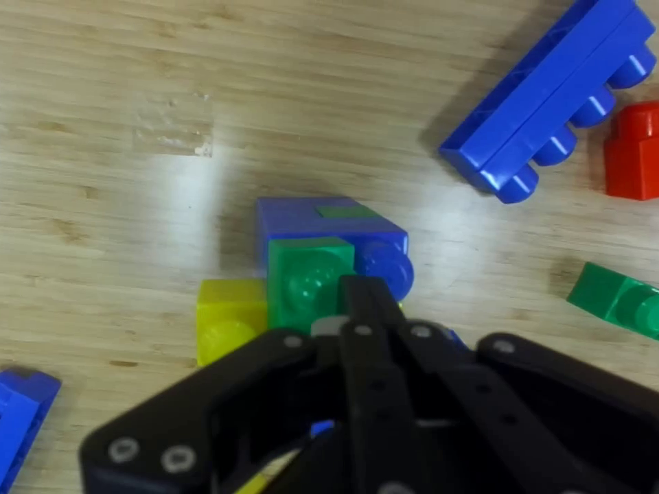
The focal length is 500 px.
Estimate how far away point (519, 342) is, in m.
0.121
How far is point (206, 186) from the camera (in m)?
0.317
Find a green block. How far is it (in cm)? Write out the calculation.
Position in the image: (609, 293)
Opposite edges: (637, 332), (654, 288)
Size in the image = √((654 − 637)² + (332 − 288)²) = 47 px
Real size ≈ 2.8 cm
Distance from the camera = focal length × real size / size in the image = 500 × 2.8 / 47 = 29.8 cm
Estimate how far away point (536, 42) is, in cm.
31.0
